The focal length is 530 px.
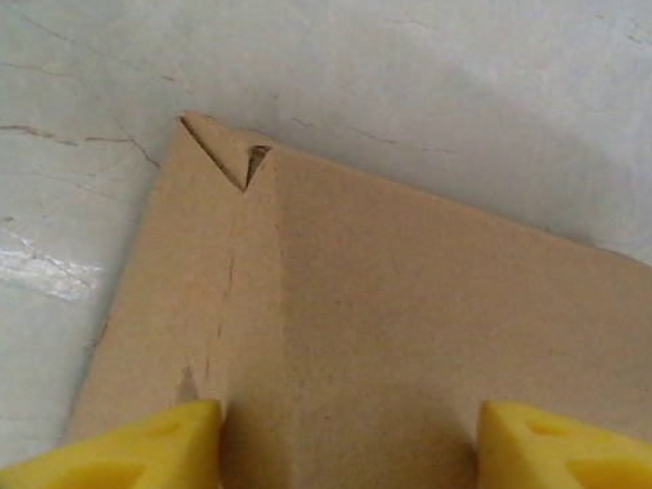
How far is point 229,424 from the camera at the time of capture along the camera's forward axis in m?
0.09

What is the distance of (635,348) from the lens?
149 millimetres

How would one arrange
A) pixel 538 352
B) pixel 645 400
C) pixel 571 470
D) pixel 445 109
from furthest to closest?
pixel 445 109 → pixel 645 400 → pixel 538 352 → pixel 571 470

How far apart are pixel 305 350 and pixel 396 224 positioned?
35 mm

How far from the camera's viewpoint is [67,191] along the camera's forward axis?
0.13 m

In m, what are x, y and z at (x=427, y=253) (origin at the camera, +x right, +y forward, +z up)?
(0.021, 0.108, -0.002)

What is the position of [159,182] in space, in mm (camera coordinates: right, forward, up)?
(-41, 133, 15)

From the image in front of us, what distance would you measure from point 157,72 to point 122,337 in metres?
0.07

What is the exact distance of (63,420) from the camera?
0.16m

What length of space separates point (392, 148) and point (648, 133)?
0.409 feet

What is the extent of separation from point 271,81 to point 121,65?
0.118 feet

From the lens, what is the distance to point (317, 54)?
0.450 ft

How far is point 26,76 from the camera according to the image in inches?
4.45

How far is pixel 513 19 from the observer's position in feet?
0.52

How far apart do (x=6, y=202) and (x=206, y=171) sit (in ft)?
0.17

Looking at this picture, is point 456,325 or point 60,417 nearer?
point 456,325

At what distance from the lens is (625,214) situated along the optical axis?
232 millimetres

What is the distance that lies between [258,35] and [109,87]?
0.121ft

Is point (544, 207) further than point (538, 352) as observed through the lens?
Yes

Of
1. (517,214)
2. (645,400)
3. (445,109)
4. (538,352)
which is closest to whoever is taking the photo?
(538,352)

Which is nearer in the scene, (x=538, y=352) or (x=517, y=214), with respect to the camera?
(x=538, y=352)

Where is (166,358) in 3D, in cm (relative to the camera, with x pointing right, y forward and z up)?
(-3.3, 11.2, -2.3)

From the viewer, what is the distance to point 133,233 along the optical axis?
140mm
